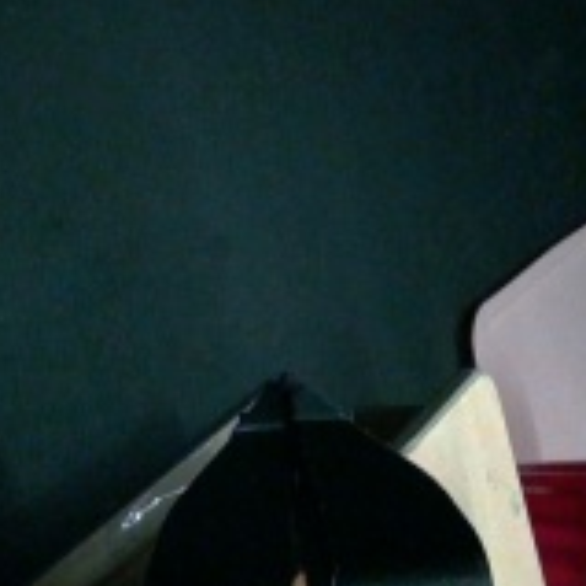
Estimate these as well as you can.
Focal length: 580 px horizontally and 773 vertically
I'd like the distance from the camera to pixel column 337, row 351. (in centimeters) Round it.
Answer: about 28 centimeters
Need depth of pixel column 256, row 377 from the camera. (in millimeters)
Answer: about 253 millimeters
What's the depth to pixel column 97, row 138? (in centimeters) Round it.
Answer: about 22 centimeters
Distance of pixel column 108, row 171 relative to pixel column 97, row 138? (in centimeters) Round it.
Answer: about 1 centimeter
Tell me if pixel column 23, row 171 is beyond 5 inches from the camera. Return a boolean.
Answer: true
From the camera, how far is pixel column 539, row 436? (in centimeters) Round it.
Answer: about 36 centimeters
